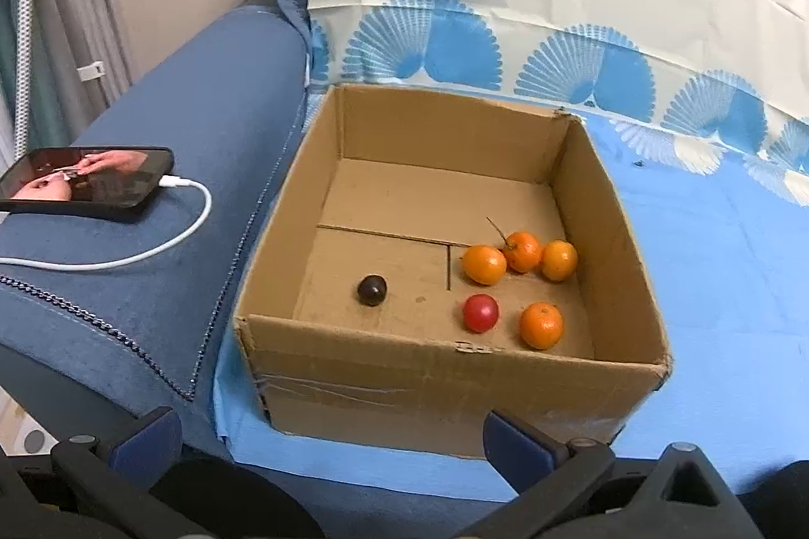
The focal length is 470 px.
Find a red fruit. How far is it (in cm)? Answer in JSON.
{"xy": [479, 314], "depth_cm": 36.6}
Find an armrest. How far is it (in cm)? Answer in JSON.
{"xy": [148, 268], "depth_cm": 29.7}
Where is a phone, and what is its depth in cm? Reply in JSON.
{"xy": [82, 183], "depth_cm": 30.7}
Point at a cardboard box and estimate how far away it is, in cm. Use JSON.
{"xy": [447, 389], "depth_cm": 27.8}
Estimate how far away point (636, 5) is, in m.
0.532
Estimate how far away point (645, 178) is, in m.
0.560
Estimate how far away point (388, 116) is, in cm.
49.7
